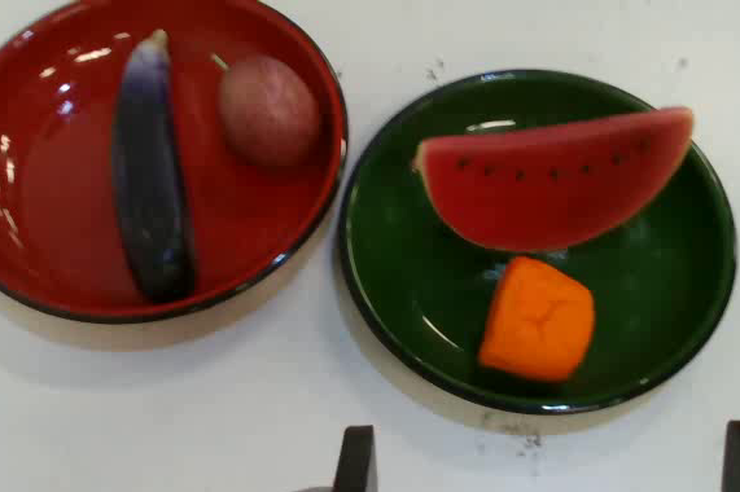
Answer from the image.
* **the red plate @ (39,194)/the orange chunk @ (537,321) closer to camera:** orange chunk
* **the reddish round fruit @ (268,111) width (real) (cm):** 6.0
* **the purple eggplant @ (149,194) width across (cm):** 3.7
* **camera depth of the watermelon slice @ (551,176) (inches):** 16.5
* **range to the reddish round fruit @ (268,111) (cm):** 45.1
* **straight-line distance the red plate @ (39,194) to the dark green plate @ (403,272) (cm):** 23.4
